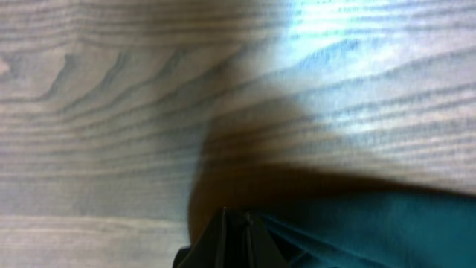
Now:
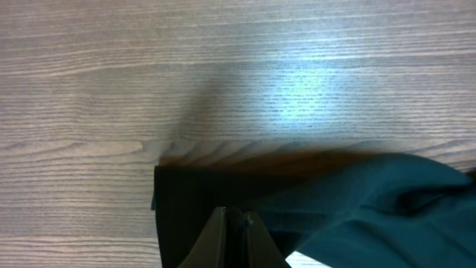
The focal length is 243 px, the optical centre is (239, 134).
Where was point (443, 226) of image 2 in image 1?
out of view
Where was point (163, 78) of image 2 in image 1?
out of view
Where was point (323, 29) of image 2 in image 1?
out of view
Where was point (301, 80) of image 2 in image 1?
out of view
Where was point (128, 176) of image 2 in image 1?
[9, 125]
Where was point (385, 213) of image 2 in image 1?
out of view
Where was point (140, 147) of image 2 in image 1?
[5, 67]
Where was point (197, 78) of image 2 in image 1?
out of view
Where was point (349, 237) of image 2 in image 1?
[428, 224]
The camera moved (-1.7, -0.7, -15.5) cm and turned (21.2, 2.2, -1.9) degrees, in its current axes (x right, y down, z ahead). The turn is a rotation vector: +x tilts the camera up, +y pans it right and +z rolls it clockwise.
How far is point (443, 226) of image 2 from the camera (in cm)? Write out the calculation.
In image 1: out of view, so can't triangulate
Estimated depth ≈ 27.4 cm
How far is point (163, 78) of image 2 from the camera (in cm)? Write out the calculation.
In image 1: out of view, so can't triangulate
Estimated depth ≈ 27.8 cm
